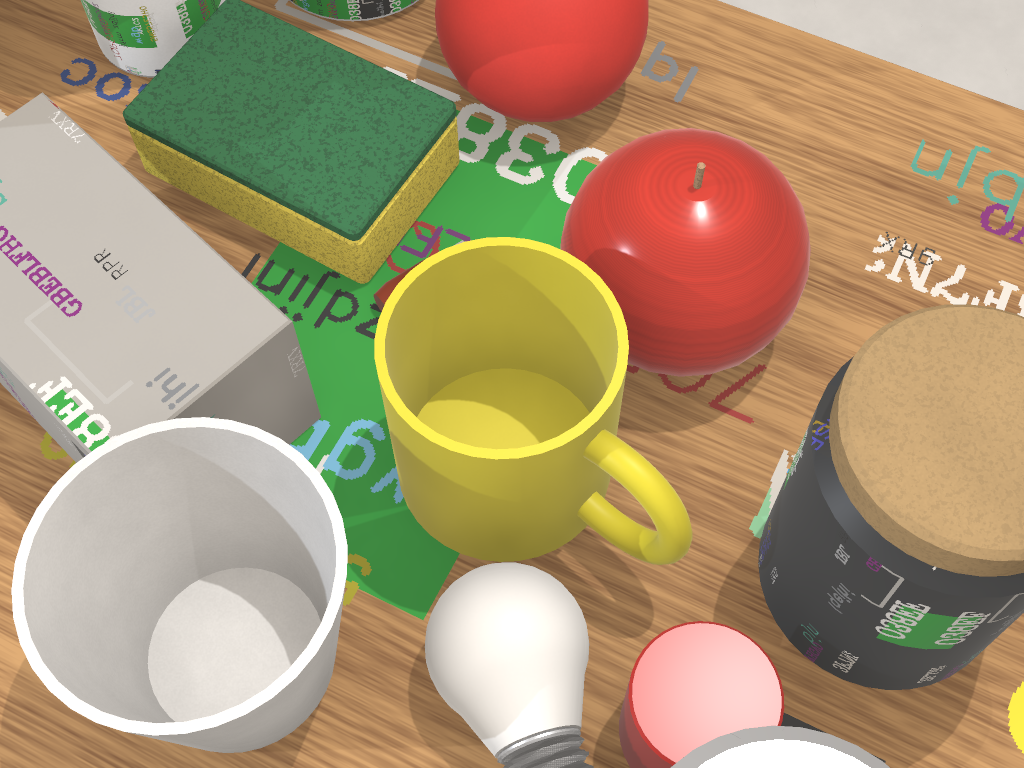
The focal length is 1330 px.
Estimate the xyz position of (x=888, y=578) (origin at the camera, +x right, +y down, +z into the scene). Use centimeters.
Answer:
(9.5, 4.9, 33.6)

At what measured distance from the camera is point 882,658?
382mm

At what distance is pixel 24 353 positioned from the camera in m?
0.393

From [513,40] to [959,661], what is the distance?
0.817ft

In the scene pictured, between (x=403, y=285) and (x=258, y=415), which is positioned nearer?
(x=403, y=285)

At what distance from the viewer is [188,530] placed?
405mm

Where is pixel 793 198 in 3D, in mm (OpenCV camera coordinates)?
(90, -59, 424)

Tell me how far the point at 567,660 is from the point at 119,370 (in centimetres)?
15.5

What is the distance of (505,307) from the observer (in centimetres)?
42.5

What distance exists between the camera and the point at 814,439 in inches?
13.73

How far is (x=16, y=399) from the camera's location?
0.459 meters

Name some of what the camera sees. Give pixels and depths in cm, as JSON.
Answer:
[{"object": "mug", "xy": [512, 384], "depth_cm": 45.9}, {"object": "cup", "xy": [186, 585], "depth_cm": 42.5}]

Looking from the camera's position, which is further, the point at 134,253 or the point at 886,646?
the point at 134,253

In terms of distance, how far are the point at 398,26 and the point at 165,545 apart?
24.3 centimetres

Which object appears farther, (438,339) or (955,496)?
(438,339)

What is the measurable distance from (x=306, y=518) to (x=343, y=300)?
0.121 metres

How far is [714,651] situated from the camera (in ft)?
1.231

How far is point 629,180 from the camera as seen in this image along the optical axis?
0.416m
